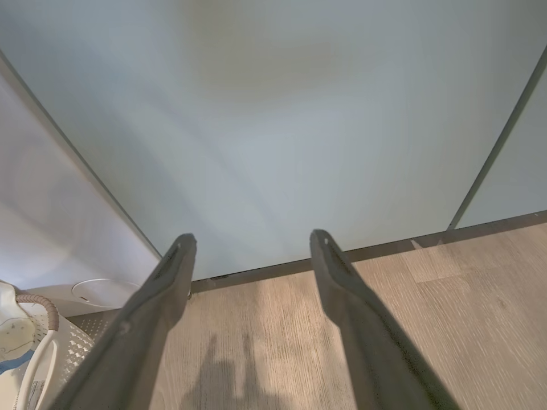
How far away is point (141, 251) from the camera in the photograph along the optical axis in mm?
356

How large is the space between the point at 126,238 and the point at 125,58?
0.219 m

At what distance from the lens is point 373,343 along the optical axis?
6.9cm

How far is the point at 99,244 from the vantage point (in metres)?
0.329

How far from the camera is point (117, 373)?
0.184ft

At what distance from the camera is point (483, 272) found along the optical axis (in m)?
0.486

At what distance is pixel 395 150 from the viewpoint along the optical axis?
299mm

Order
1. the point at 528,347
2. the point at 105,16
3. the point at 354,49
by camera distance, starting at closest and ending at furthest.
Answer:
the point at 105,16, the point at 354,49, the point at 528,347

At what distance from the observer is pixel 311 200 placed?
1.100 feet

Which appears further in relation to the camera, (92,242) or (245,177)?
(92,242)

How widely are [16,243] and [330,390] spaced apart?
45.6 centimetres

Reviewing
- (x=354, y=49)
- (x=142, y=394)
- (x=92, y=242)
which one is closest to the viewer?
(x=142, y=394)

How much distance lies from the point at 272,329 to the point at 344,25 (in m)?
0.427

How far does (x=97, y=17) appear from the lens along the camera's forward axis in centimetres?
16.3

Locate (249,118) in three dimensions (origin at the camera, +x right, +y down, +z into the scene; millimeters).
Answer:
(-20, -74, 238)

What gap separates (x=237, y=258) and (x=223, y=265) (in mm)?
27

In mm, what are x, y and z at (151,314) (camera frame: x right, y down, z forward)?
(-32, 29, 71)

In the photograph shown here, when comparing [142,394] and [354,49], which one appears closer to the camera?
[142,394]

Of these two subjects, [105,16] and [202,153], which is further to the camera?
[202,153]

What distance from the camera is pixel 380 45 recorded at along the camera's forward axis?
0.696ft

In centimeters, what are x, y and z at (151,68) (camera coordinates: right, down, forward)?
(-8.8, -9.8, 19.3)

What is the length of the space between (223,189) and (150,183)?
0.074 m

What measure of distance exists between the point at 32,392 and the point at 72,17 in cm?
39.4
